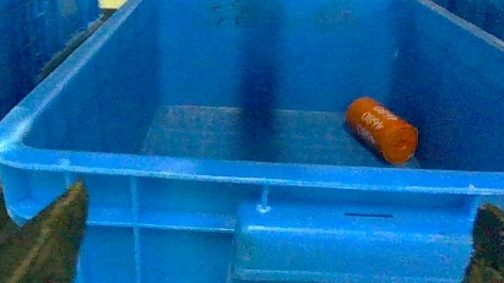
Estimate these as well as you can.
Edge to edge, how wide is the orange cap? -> 4.3cm
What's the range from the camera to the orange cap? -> 50.4cm
